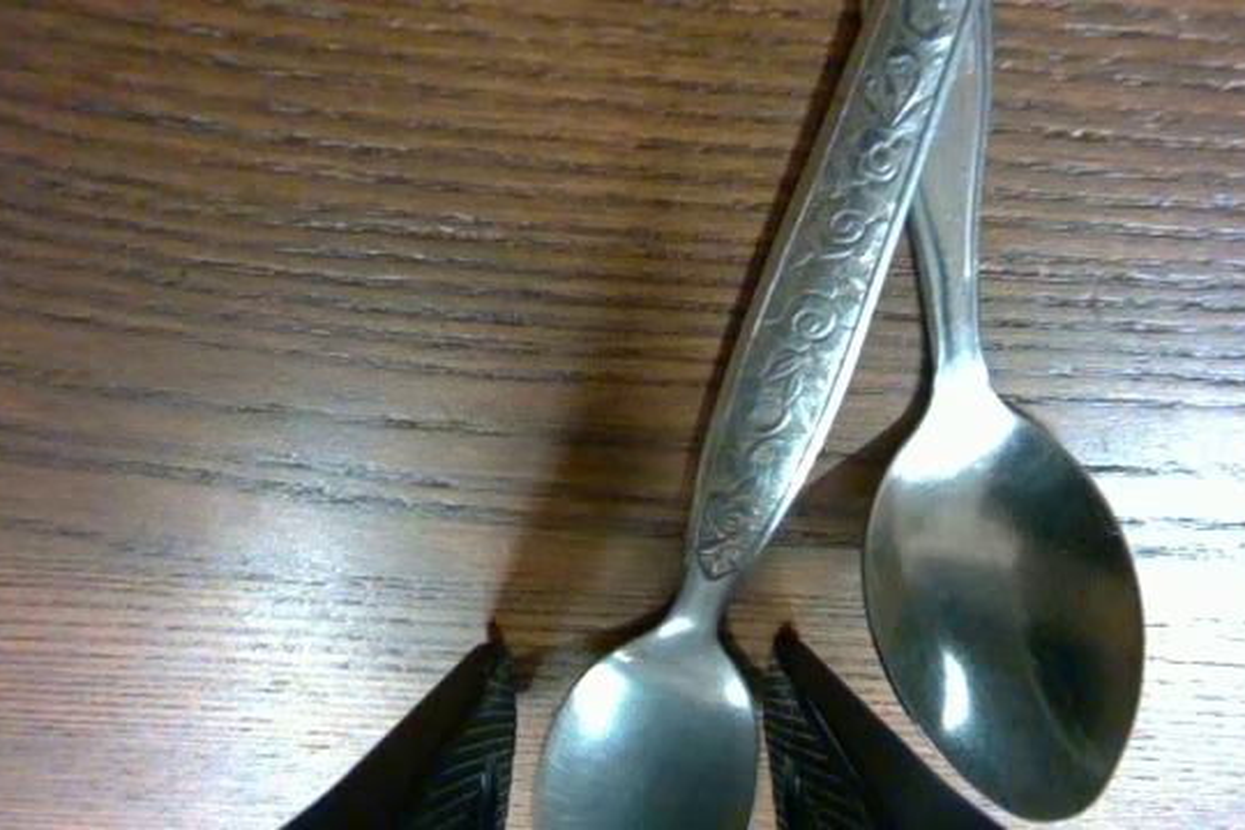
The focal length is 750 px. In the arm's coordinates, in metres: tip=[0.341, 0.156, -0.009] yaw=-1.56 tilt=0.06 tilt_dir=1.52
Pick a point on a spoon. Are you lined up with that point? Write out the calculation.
Spoon: pixel (999, 568)
Where the gripper would land: (637, 681)
Offset right in the picture ≈ 0.039 m
Offset up in the picture ≈ 0.024 m
Picture right, in the arm's axes = (cos(yaw), sin(yaw)) = (cos(-1.56), sin(-1.56)) = (0.011, -1.000)
Picture up, in the arm's axes = (-sin(yaw), cos(yaw)) = (1.000, 0.011)
Move = offset right × picture right + offset up × picture up = 0.039 × (0.011, -1.000) + 0.024 × (1.000, 0.011) = (0.024, -0.039) m
Target = tip + move = (0.341, 0.156) + (0.024, -0.039) = (0.365, 0.117) m
Length of the move = √(0.024² + (-0.039)²) = 0.046 m
Lined up (within 0.02 m)? 0.046 ≥ 0.02, so no
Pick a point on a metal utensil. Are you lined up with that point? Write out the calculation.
Metal utensil: pixel (651, 745)
Where the gripper would land: (637, 681)
Offset right in the picture ≈ 0.002 m
Offset up in the picture ≈ -0.008 m
Picture right, in the arm's axes = (cos(yaw), sin(yaw)) = (cos(-1.56), sin(-1.56)) = (0.011, -1.000)
Picture up, in the arm's axes = (-sin(yaw), cos(yaw)) = (1.000, 0.011)
Move = offset right × picture right + offset up × picture up = 0.002 × (0.011, -1.000) + (-0.008) × (1.000, 0.011) = (-0.008, -0.002) m
Target = tip + move = (0.341, 0.156) + (-0.008, -0.002) = (0.333, 0.154) m
Length of the move = √((-0.008)² + (-0.002)²) = 0.008 m
Lined up (within 0.02 m)? 0.008 < 0.02, so yes
